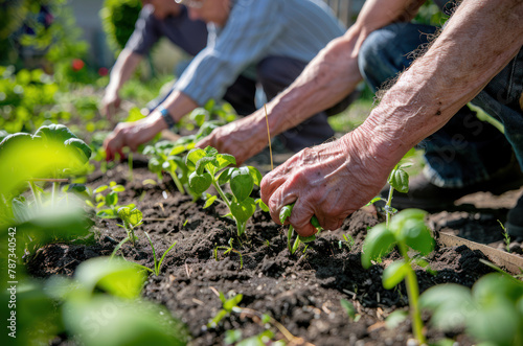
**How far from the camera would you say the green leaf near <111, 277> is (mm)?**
370 mm

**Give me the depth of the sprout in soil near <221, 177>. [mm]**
592 mm

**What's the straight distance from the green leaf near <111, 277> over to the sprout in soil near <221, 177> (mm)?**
238 mm

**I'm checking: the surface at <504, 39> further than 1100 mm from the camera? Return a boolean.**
false

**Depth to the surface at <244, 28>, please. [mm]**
885 mm

